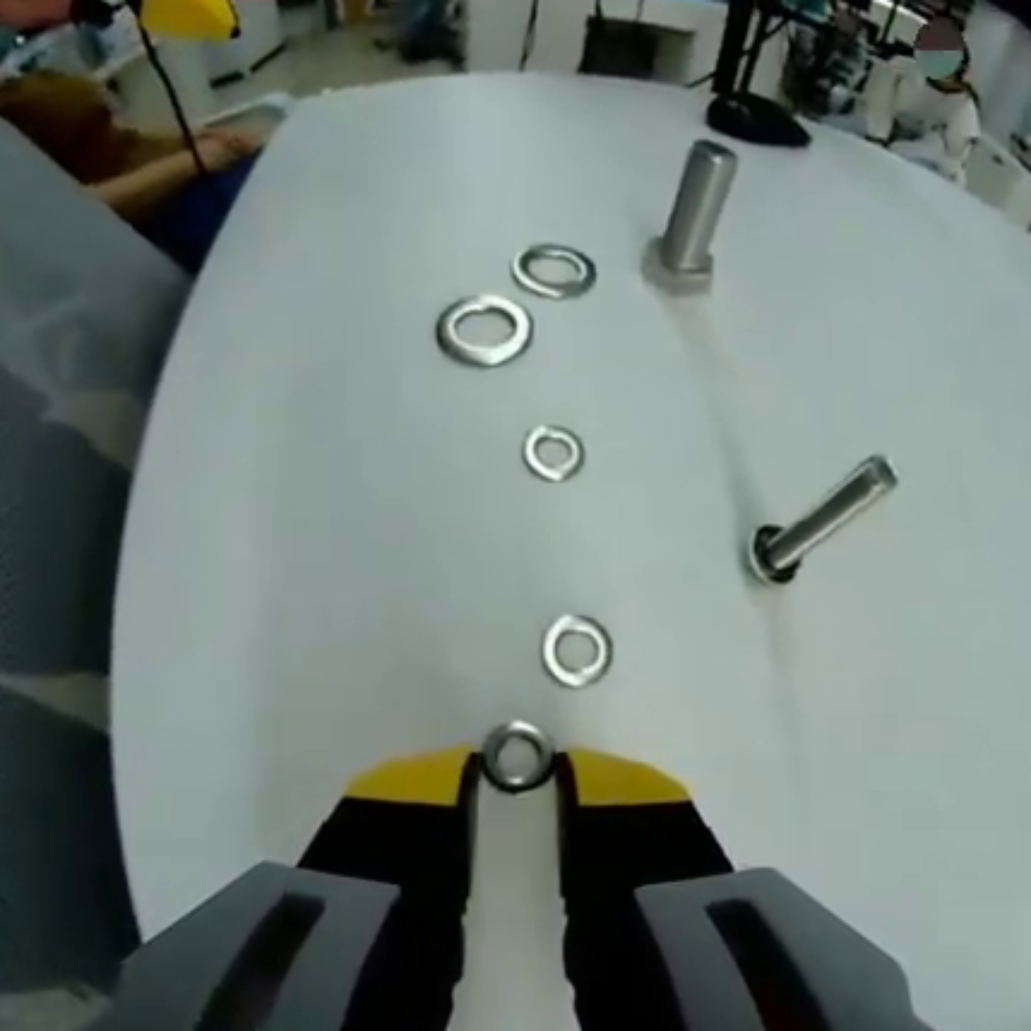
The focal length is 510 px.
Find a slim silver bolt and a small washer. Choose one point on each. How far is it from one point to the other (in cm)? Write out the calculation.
Slim silver bolt: pixel (779, 546), depth ≈ 13.0 cm
Small washer: pixel (448, 330), depth ≈ 17.9 cm
Difference in the image plane ≈ 12.7 cm
Depth difference = 17.9 - 13.0 = 4.9 cm
Total distance = sqrt(difference in the image plane^2 + depth difference^2) = sqrt(12.7^2 + 4.9^2) = 13.6 cm
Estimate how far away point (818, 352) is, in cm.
18.2
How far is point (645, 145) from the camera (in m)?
0.258
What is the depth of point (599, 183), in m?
0.230
